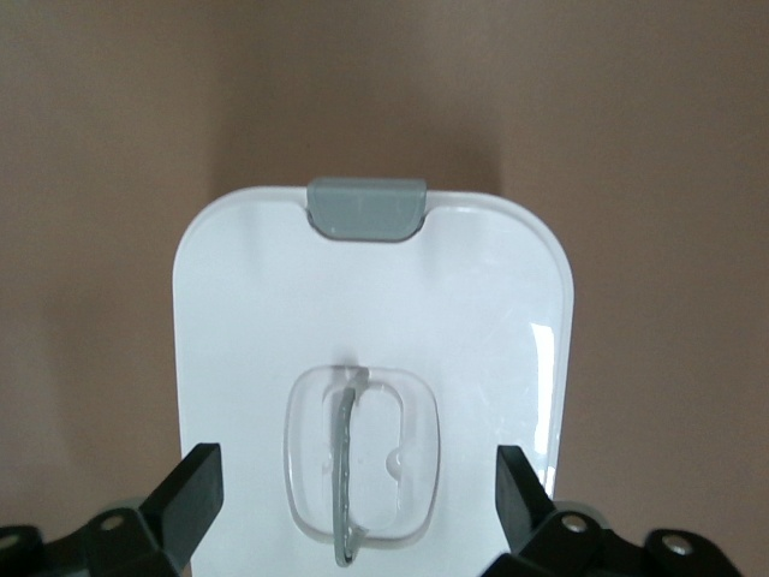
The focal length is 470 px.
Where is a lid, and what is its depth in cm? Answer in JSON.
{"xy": [358, 367], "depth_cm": 27.7}
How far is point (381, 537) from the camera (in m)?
0.304
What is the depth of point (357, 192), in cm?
25.0
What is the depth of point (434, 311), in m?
0.266
